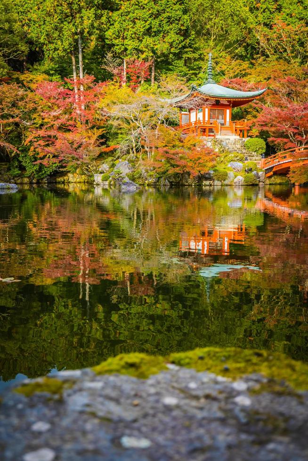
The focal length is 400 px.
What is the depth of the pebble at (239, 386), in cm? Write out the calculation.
Opposite edges: (232, 383), (247, 388)
Actual size ≈ 7.2 cm
Apparent size = √((247 - 232)² + (388 - 383)²) = 16 px
Depth = focal length × actual size / apparent size = 400 × 7.2 / 16 = 180.0 cm
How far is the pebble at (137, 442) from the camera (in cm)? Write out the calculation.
Opposite edges: (120, 441), (151, 444)
Actual size ≈ 10.9 cm
Apparent size = √((151 - 120)² + (444 - 441)²) = 31 px
Depth = focal length × actual size / apparent size = 400 × 10.9 / 31 = 140.6 cm
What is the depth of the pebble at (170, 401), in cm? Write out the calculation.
Opposite edges: (162, 400), (178, 402)
Actual size ≈ 6.8 cm
Apparent size = √((178 - 162)² + (402 - 400)²) = 16 px
Depth = focal length × actual size / apparent size = 400 × 6.8 / 16 = 170.0 cm
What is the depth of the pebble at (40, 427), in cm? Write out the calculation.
Opposite edges: (31, 426), (50, 427)
Actual size ≈ 7.1 cm
Apparent size = √((50 - 31)² + (427 - 426)²) = 19 px
Depth = focal length × actual size / apparent size = 400 × 7.1 / 19 = 149.5 cm
